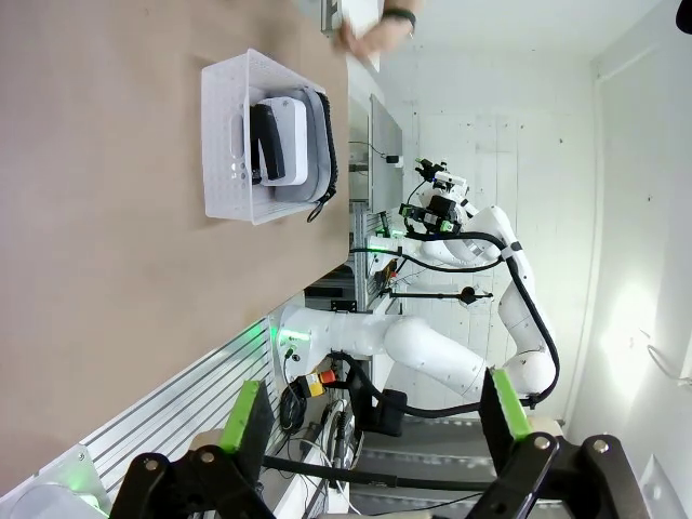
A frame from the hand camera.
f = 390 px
Does the gap between the lens and the wall at pixel (633, 314) exceed 5.5 m? Yes or no?
No.
Which is the more faraway one, the spot at pixel (584, 230) or the spot at pixel (330, 268)? Tell me briefly.
The spot at pixel (584, 230), I'd say.
What's the depth of the spot at pixel (604, 20) in this frame? Answer in a sentence.
That's 1.88 m.
please estimate depth for the spot at pixel (315, 25)
Tell me briefly.
0.77 m from the camera.
What is the distance between the camera and the spot at pixel (177, 49)? Tell me briefly.
Depth: 0.38 m.
depth from camera for the spot at pixel (582, 345)
Answer in a sentence.
The camera is 3.26 m from the spot at pixel (582, 345).
how about the spot at pixel (589, 331), is it farther than 2 m from the camera
Yes or no?
Yes.
Between the spot at pixel (330, 268) and the spot at pixel (589, 331), what's the distance? Tell me briefly.
Straight line: 3.28 m.
